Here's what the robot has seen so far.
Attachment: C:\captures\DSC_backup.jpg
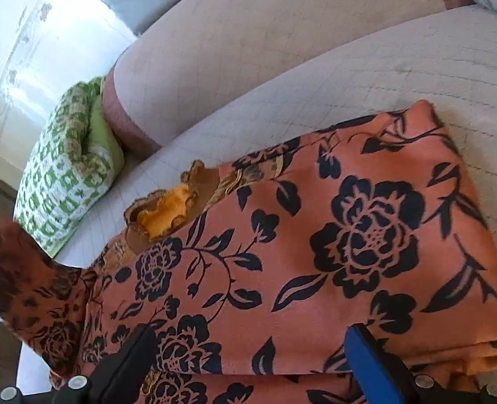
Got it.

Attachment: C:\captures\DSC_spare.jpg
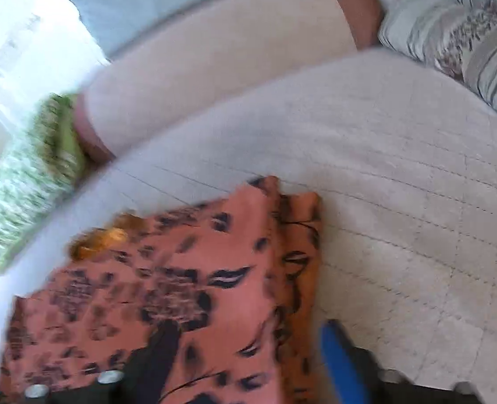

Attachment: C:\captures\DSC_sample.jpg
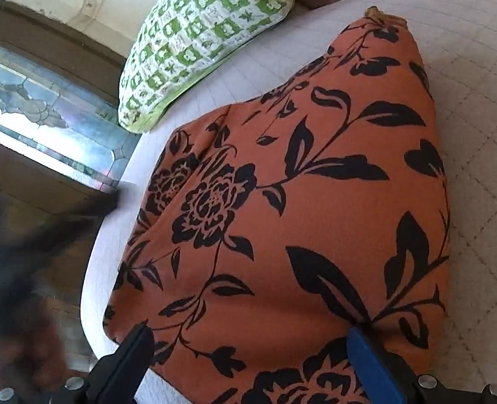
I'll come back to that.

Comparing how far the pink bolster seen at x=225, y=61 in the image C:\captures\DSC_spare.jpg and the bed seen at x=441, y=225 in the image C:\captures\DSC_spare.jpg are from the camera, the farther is the pink bolster.
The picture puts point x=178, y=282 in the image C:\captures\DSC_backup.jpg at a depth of 169mm.
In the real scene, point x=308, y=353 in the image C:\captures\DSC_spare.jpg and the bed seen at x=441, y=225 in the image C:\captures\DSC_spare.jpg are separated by 150mm, point to point.
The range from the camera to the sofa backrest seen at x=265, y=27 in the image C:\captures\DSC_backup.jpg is 322mm.
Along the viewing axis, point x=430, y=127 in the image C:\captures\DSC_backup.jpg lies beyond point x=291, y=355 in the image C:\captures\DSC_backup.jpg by 23mm.
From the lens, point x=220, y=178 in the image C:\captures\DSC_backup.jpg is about 228mm away.
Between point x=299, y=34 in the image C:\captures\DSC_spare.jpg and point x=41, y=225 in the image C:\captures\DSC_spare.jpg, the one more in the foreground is point x=299, y=34 in the image C:\captures\DSC_spare.jpg.
